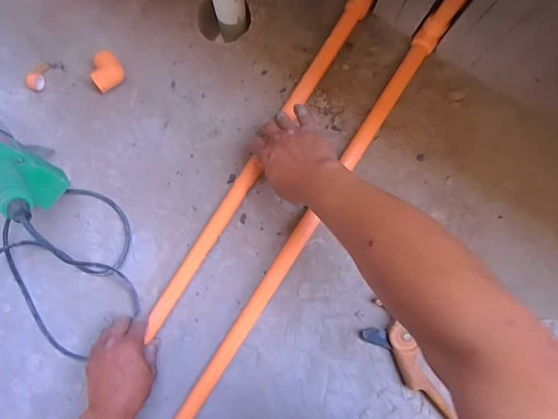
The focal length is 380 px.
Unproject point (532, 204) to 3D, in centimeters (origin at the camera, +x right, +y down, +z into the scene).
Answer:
(38.2, -0.6, 58.9)

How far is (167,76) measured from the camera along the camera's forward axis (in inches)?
24.19

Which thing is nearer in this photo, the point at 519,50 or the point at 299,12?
the point at 519,50

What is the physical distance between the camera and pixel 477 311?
0.247 meters

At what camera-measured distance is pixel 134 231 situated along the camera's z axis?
589mm

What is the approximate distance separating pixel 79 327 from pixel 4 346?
123 mm

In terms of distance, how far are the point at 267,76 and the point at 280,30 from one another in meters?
0.082

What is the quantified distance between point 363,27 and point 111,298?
0.590 metres

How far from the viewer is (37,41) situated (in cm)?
62.6

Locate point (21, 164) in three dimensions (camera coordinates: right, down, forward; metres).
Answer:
(-0.327, -0.056, 0.463)

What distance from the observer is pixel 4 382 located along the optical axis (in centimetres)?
56.3

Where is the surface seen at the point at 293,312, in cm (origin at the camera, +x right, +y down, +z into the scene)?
(2.1, 15.9, 57.8)

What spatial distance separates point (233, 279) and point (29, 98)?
1.502 ft

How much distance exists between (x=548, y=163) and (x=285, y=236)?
1.331 ft

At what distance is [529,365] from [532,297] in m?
0.440

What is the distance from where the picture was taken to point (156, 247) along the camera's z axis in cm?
58.9

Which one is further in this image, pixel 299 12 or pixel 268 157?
pixel 299 12

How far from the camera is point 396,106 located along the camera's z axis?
1.994 feet

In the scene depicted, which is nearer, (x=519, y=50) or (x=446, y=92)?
(x=519, y=50)

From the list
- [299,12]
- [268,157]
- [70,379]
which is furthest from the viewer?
[299,12]

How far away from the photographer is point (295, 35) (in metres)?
0.627

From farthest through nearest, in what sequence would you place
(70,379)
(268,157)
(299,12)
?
(299,12) → (70,379) → (268,157)

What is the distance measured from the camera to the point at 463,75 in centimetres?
60.5
